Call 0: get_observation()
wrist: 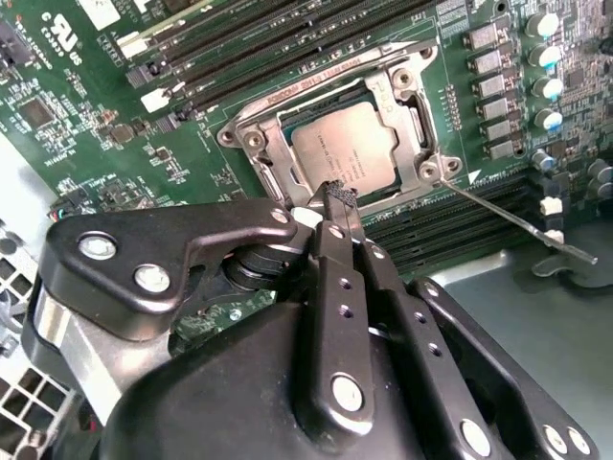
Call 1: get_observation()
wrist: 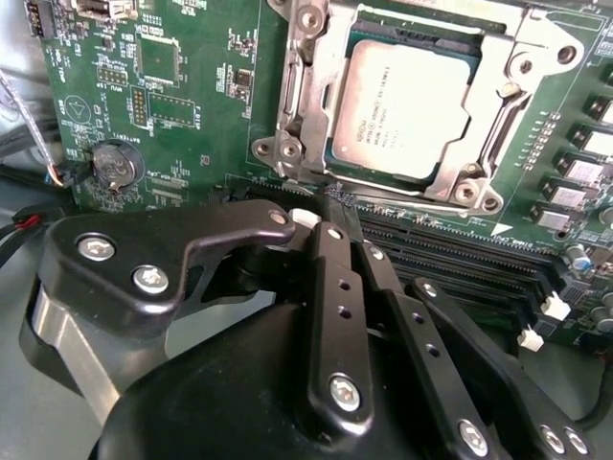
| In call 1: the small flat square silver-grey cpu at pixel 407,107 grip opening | 0.043 m |
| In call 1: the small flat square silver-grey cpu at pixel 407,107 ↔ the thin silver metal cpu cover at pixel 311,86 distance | 0.034 m |
